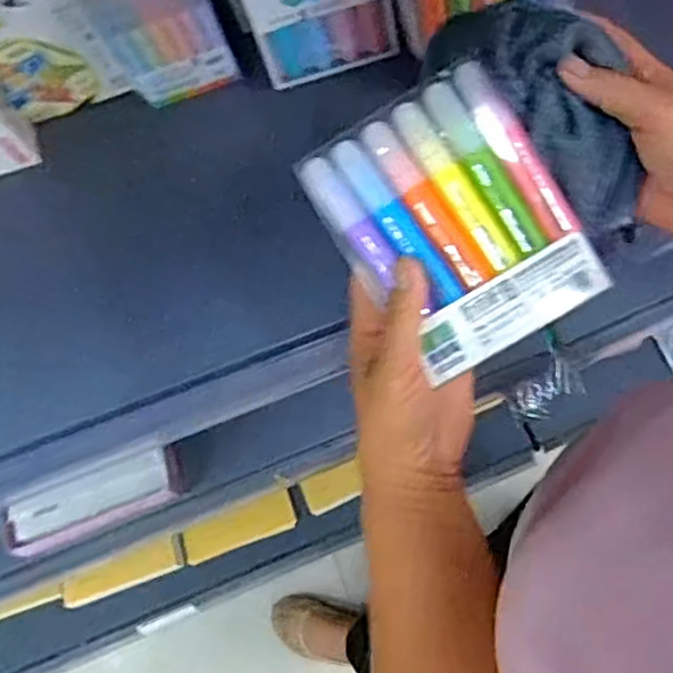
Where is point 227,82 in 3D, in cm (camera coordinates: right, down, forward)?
(-8.6, -21.1, 60.4)

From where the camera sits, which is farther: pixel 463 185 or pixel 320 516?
pixel 320 516

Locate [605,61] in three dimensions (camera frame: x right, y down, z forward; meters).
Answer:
(0.148, -0.152, 0.368)

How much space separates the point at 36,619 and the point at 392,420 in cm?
108.8

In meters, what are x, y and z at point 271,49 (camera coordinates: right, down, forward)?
(-0.049, -0.227, 0.569)

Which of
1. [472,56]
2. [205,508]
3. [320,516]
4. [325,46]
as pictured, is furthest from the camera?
[320,516]

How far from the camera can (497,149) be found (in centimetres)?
38.1

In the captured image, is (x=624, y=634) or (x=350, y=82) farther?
(x=350, y=82)

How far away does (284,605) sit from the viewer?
139.4 centimetres

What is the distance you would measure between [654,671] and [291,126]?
52.6cm

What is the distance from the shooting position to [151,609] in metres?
1.28

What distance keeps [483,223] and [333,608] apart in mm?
1101

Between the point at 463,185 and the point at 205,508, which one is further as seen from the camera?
the point at 205,508

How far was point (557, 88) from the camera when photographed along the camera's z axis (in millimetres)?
368

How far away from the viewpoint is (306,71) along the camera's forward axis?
0.59m

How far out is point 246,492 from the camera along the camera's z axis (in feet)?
2.85

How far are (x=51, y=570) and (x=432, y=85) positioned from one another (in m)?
0.74

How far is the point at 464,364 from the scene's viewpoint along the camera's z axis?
397 millimetres

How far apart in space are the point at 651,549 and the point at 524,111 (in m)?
0.23

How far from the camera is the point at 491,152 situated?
0.38 metres

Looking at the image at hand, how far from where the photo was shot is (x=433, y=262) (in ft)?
1.31

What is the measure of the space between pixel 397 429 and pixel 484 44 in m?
0.22

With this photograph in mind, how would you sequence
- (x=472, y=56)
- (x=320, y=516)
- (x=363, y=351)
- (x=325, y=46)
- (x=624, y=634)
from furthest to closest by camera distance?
(x=320, y=516)
(x=325, y=46)
(x=363, y=351)
(x=472, y=56)
(x=624, y=634)
